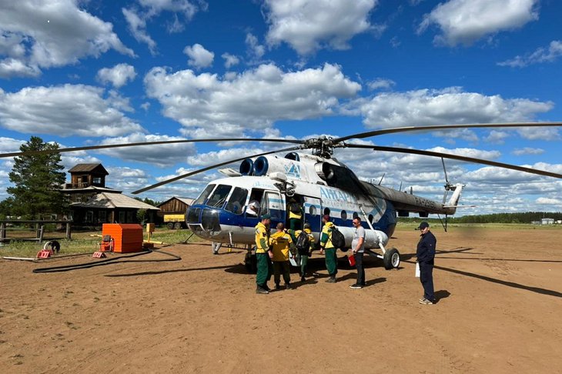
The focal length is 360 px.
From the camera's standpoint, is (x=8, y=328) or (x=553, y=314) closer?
(x=8, y=328)

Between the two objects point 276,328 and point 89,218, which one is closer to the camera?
point 276,328

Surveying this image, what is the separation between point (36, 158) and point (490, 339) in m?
44.3

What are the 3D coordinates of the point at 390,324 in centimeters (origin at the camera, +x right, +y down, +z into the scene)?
(197, 246, 650)

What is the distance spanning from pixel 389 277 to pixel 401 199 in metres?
5.63

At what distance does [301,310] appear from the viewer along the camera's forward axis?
23.7 ft

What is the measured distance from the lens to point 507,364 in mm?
4816

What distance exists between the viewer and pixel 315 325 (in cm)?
629

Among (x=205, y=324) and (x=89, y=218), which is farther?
(x=89, y=218)

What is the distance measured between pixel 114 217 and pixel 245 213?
4099 cm

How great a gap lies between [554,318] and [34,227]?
154ft

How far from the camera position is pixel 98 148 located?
8.23 m

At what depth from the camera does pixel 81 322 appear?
20.4 feet

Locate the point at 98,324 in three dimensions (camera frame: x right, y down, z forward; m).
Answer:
(-3.08, 2.33, 6.14)

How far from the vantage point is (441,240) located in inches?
1299

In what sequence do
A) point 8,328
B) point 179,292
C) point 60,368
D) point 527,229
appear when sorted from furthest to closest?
point 527,229 > point 179,292 > point 8,328 > point 60,368

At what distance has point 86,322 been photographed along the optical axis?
20.3ft

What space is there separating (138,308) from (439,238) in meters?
33.7

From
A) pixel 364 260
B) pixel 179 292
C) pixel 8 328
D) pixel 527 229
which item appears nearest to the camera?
pixel 8 328

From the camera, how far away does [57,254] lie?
14867mm

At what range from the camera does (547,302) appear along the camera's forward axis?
844cm

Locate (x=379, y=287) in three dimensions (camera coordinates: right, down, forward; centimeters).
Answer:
(267, 273, 986)

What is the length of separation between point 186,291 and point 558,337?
7.39m
